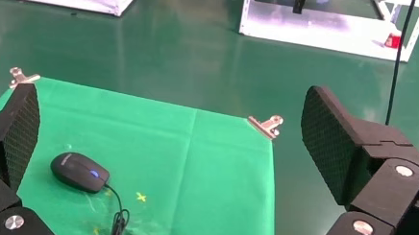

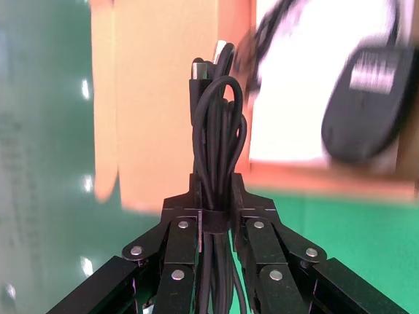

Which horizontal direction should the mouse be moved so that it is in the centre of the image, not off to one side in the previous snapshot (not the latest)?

right

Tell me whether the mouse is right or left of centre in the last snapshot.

right

